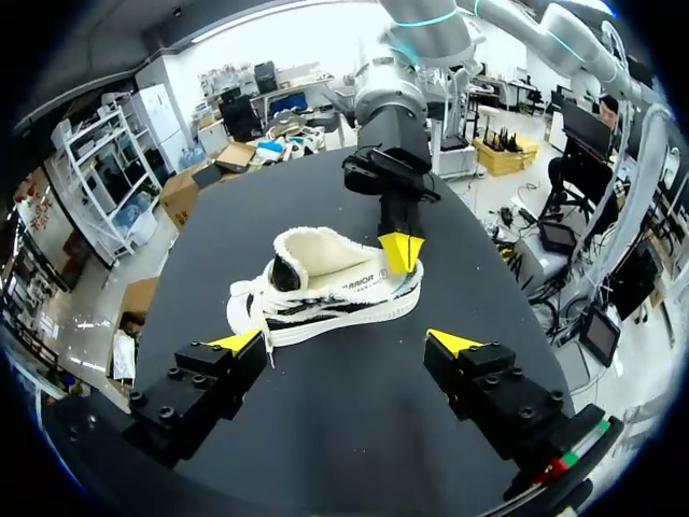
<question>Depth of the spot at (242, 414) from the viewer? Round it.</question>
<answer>21 cm</answer>
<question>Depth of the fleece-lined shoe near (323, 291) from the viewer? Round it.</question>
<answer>21 cm</answer>
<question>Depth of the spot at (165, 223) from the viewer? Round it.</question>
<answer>213 cm</answer>
